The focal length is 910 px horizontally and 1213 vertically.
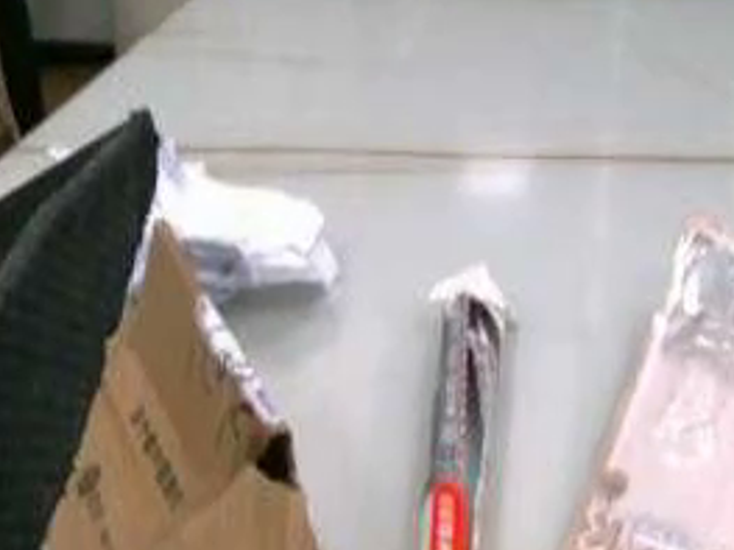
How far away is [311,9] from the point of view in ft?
2.97

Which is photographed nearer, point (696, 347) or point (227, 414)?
point (227, 414)

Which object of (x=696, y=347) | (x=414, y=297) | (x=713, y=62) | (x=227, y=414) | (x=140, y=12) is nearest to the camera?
(x=227, y=414)

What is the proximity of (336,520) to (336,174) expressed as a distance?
0.27m

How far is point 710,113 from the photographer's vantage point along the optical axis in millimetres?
671

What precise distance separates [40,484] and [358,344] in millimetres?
415

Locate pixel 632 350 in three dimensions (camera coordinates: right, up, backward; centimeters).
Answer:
(14.6, -3.0, -48.7)

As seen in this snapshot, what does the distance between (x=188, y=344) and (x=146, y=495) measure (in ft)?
0.17

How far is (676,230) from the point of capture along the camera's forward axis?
0.56 m

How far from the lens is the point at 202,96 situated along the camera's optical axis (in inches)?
30.30

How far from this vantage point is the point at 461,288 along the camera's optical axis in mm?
502

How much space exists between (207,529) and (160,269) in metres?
0.15

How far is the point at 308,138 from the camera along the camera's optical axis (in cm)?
70.1

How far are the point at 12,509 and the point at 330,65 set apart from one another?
0.72m

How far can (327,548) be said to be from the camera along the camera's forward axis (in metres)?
0.41

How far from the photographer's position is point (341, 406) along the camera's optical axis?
48.0 cm

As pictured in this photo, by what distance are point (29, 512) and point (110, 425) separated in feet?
1.15

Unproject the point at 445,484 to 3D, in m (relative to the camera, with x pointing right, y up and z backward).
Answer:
(0.034, -0.065, -0.389)

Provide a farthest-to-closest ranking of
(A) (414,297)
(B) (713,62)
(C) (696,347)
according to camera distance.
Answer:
(B) (713,62) > (A) (414,297) > (C) (696,347)

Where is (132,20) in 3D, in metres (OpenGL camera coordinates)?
(-0.615, 0.511, -2.429)

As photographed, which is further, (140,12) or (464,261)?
(140,12)

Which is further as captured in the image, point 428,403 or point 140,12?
point 140,12

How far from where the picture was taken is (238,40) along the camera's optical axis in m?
0.86
